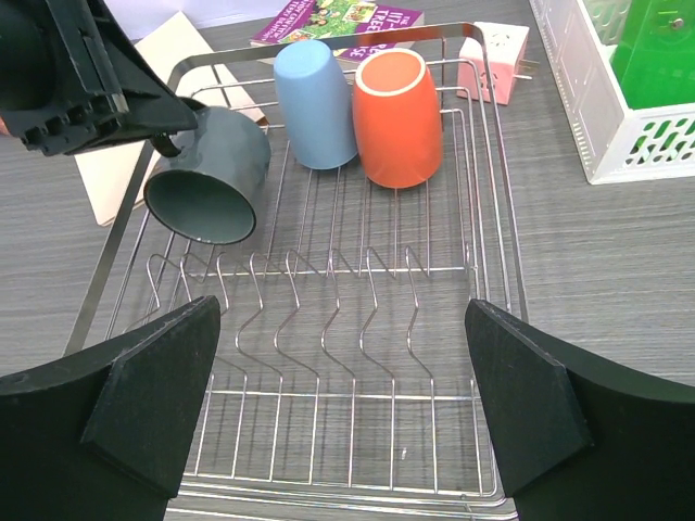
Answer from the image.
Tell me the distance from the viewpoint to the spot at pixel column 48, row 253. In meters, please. 0.485
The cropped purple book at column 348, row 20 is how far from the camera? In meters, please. 0.560
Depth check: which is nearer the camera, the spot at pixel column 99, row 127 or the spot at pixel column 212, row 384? spot at pixel column 99, row 127
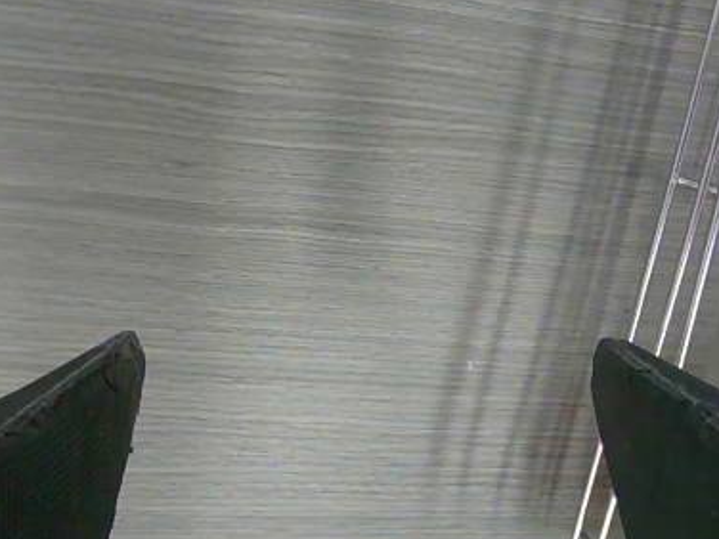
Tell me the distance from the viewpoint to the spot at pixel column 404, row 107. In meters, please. 0.310
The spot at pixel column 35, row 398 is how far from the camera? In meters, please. 0.111
